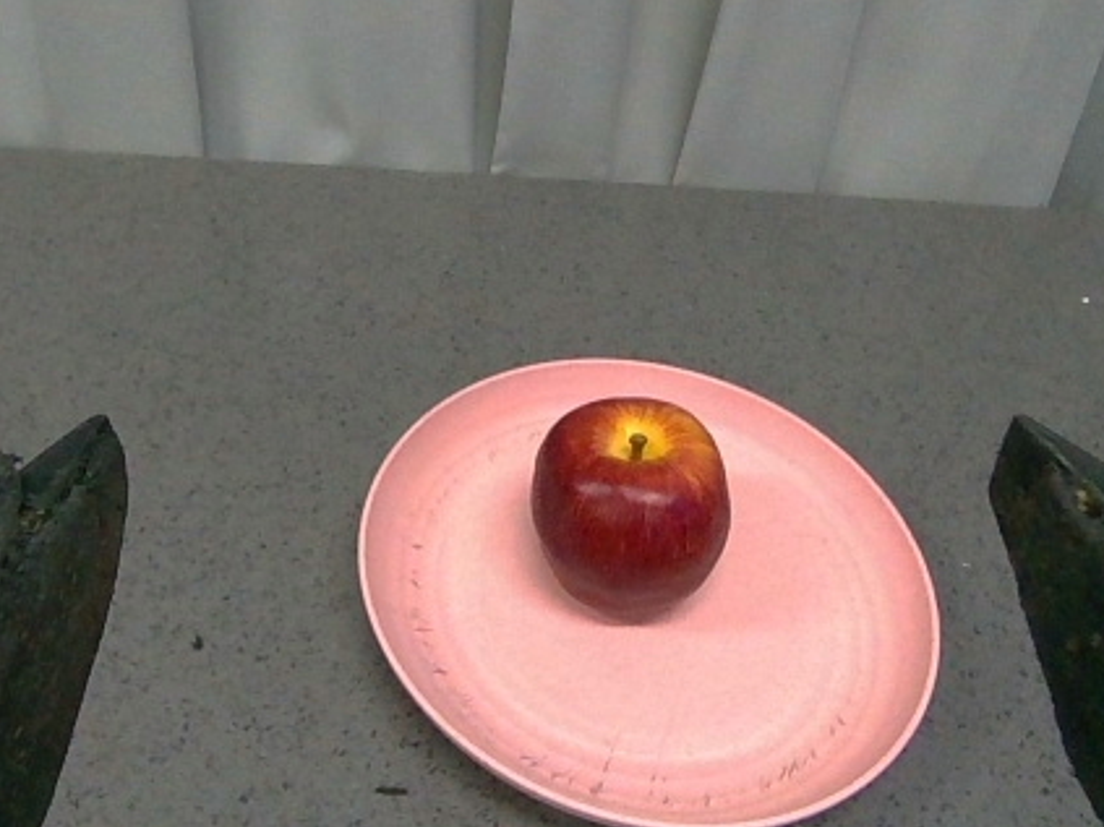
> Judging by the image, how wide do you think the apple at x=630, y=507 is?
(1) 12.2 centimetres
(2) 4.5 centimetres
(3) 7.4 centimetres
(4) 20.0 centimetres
3
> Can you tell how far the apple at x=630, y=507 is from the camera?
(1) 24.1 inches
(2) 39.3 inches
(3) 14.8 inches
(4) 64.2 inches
3
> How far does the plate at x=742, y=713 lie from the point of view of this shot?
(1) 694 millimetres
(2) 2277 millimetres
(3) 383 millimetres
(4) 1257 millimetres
3
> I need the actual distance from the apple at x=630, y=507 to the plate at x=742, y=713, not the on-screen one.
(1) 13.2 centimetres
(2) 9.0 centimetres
2
